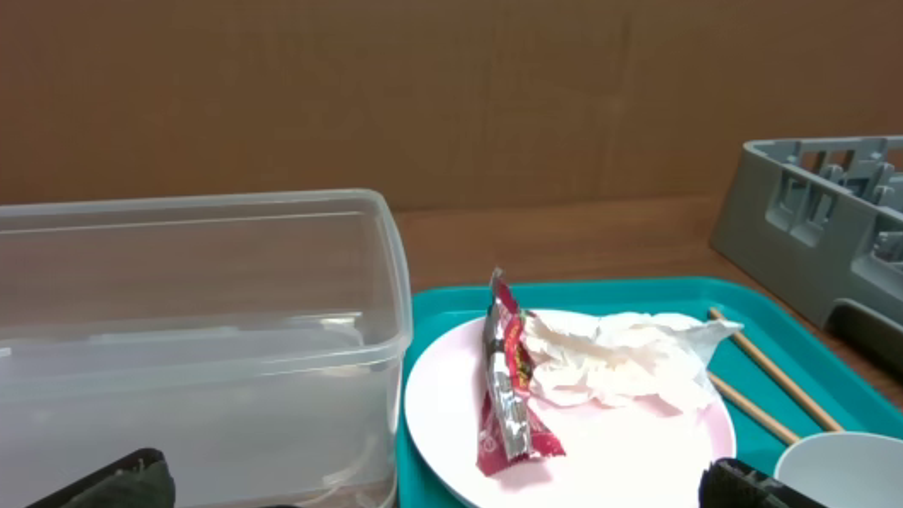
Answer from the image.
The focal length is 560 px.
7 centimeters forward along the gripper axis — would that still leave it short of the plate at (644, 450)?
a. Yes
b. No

a. Yes

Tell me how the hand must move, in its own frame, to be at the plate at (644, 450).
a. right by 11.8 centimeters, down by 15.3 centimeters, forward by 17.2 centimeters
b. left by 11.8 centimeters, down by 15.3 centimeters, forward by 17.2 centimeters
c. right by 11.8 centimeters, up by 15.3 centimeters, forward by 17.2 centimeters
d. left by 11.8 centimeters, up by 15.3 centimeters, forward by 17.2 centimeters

a. right by 11.8 centimeters, down by 15.3 centimeters, forward by 17.2 centimeters

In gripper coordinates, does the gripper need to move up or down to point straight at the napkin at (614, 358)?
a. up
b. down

b. down

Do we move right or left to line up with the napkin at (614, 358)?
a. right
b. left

a. right

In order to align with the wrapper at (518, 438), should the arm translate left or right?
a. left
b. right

b. right

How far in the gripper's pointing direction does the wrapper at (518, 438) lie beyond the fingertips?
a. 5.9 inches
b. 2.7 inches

a. 5.9 inches

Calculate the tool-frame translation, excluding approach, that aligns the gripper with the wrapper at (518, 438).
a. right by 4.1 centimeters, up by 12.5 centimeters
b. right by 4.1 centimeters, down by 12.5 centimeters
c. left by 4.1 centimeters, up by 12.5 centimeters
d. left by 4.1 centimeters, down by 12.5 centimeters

b. right by 4.1 centimeters, down by 12.5 centimeters

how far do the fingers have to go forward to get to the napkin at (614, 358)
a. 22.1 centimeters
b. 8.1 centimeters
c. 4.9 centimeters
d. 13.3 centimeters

a. 22.1 centimeters

